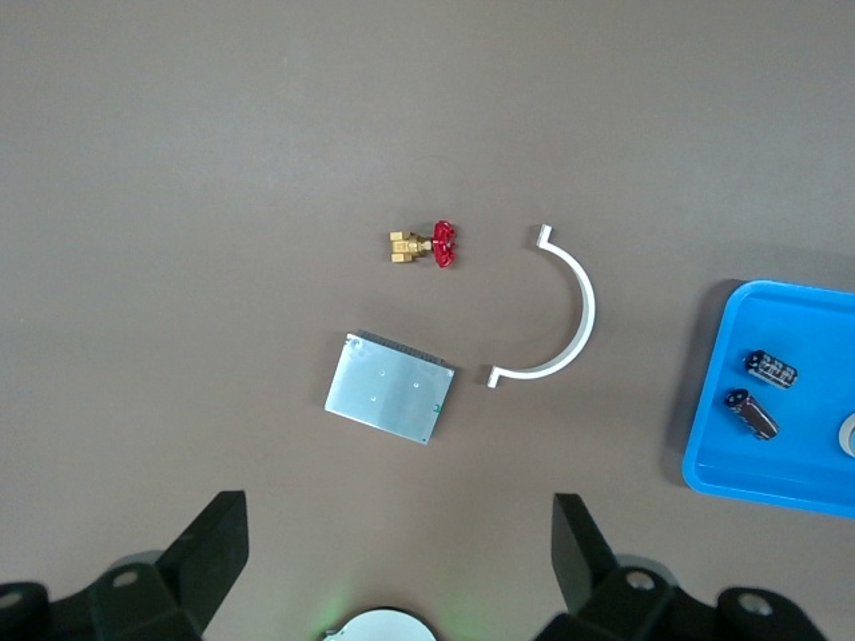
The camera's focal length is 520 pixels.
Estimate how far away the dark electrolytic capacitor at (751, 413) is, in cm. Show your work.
True size: about 7.1 cm
Opposite edges: (731, 392), (773, 436)
Size in pixels = sqrt((773 - 731)^2 + (436 - 392)^2) = 61 px
Distance = focal length * true size / size in pixels = 520 * 7.1 / 61 = 60.5 cm
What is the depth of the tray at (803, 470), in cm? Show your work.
True size: about 26.2 cm
Opposite edges: (766, 503), (800, 286)
Size in pixels = sqrt((800 - 766)^2 + (503 - 286)^2) = 220 px
Distance = focal length * true size / size in pixels = 520 * 26.2 / 220 = 61.9 cm
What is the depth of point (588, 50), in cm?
56.1
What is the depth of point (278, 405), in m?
0.65
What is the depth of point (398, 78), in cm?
57.5
